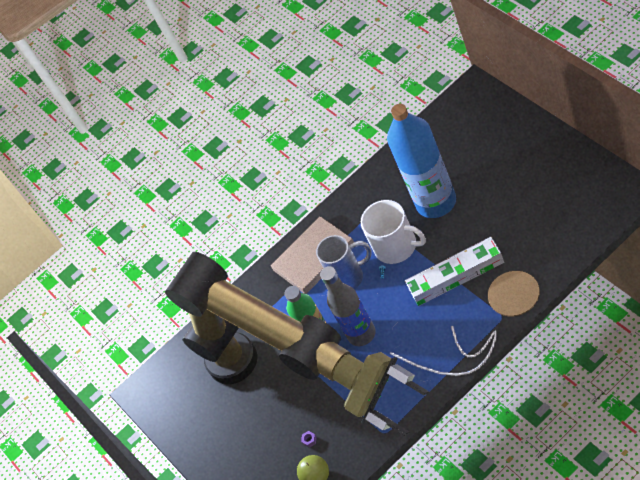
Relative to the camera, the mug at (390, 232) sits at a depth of 2.9 m.
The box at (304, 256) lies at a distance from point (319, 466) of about 0.5 m.
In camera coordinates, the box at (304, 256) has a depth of 2.9 m.
